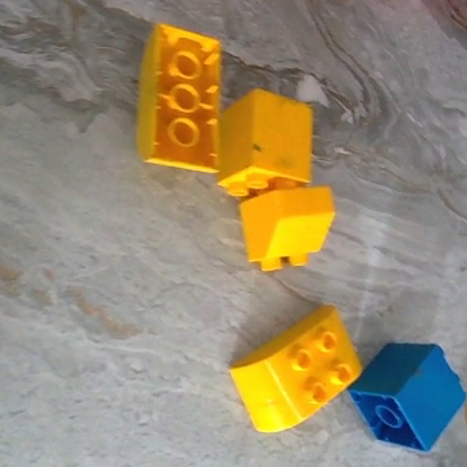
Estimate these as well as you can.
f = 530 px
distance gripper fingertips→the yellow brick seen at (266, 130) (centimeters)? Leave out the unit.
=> 15.8
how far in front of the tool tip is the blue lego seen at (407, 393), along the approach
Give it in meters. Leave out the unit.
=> 0.109
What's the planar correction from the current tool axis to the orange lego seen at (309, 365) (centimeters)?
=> right by 4.7 / down by 9.1
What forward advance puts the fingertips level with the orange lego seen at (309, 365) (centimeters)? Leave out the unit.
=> 10.6
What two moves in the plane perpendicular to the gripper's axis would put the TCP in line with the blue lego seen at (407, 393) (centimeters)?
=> right by 9.5 / down by 11.1
